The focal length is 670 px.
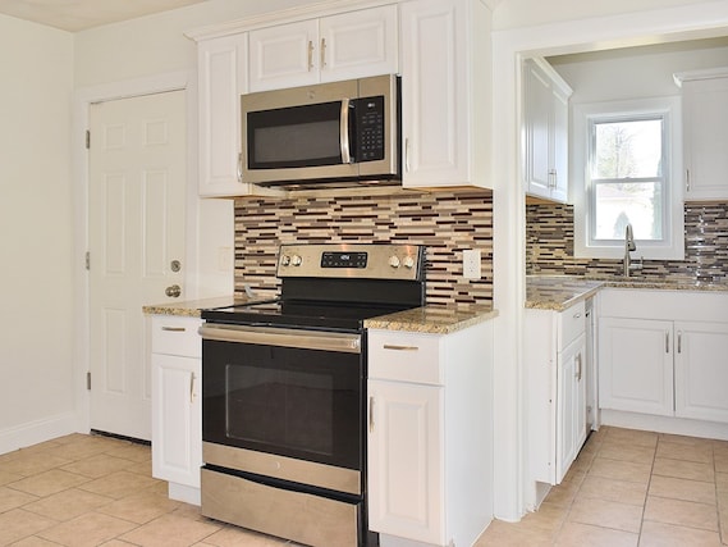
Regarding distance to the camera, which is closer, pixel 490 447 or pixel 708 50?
pixel 490 447

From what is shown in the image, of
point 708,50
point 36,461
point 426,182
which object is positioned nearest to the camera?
point 426,182

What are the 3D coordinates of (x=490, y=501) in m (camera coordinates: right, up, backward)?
(0.52, -0.93, -2.74)

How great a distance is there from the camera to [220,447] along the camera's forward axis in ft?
8.95

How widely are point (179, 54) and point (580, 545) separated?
3.00 meters

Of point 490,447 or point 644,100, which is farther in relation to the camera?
point 644,100

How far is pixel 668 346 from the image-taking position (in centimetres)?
383

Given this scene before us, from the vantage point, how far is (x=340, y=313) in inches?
104

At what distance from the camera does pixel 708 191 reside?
4.04 metres

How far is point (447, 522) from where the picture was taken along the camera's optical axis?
2284 millimetres

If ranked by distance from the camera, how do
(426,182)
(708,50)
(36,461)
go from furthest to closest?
(708,50) > (36,461) > (426,182)

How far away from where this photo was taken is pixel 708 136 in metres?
4.05

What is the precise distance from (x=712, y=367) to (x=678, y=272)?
783 millimetres

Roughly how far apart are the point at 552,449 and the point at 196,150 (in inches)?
89.2

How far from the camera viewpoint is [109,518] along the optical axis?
2806 mm

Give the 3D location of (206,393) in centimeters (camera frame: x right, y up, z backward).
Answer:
(-65, -50, -277)

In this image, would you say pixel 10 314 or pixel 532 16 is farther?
pixel 10 314

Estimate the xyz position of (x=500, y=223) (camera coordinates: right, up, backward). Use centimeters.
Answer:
(56, 21, -275)

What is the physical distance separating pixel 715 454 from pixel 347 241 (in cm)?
228

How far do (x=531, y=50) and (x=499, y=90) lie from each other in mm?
194

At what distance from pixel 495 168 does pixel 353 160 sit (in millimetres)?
586

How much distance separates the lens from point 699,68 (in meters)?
4.24

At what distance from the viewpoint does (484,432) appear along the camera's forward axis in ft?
8.79
